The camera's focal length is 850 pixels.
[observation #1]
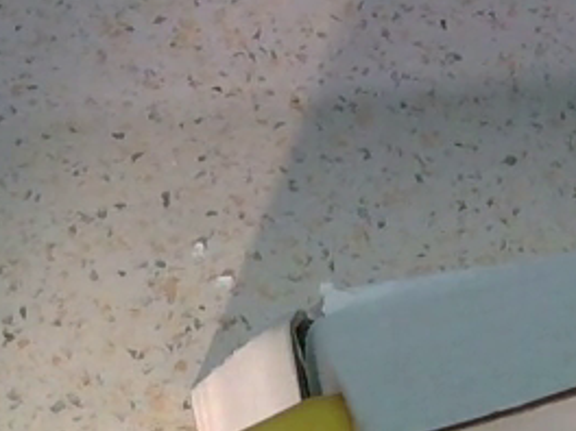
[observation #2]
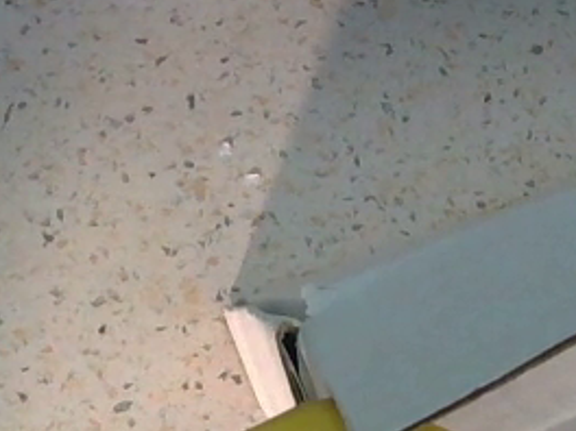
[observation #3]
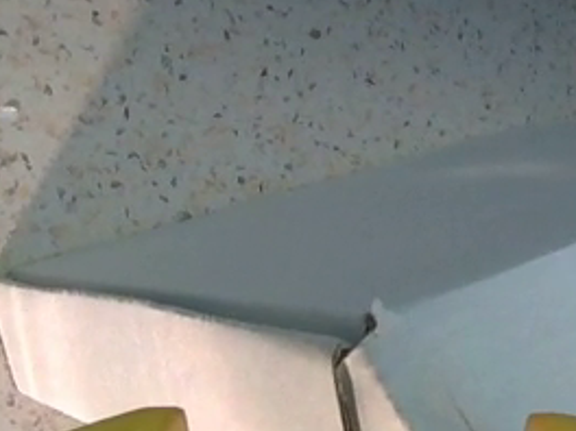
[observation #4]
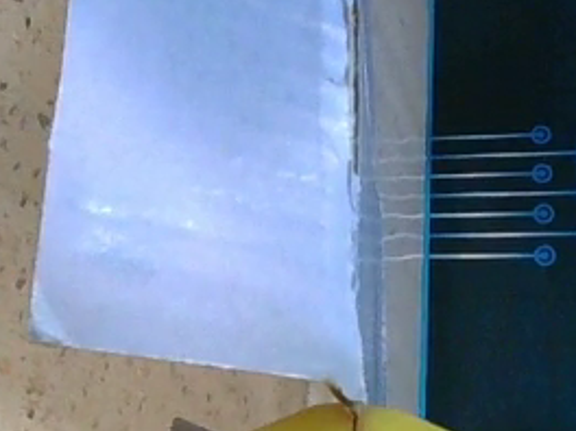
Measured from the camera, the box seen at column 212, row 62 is 9.2 cm away.
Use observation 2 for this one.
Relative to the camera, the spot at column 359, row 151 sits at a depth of 23.9 cm.
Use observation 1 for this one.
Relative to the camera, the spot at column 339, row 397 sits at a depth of 9.1 cm.
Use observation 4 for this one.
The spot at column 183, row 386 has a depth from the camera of 25.1 cm.
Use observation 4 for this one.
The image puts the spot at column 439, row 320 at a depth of 71.7 cm.
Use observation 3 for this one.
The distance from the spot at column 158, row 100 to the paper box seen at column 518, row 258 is 13.6 cm.
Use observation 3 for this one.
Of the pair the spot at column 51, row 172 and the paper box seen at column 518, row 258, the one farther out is the spot at column 51, row 172.
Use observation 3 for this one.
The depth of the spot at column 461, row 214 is 15.1 cm.
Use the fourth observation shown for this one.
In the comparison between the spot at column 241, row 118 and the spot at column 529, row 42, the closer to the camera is the spot at column 241, row 118.
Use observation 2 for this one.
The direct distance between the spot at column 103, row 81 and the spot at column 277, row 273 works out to 7.1 cm.
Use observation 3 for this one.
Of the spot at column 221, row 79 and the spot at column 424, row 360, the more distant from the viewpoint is the spot at column 221, row 79.
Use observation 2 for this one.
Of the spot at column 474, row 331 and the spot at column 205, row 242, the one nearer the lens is the spot at column 474, row 331.
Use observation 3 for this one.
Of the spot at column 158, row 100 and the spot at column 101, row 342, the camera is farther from the spot at column 158, row 100.
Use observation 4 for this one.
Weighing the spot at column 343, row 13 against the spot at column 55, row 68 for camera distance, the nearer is the spot at column 343, row 13.
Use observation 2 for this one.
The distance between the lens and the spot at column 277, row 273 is 23.1 cm.
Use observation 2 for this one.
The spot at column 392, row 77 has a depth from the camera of 24.3 cm.
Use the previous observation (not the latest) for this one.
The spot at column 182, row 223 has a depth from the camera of 22.1 cm.
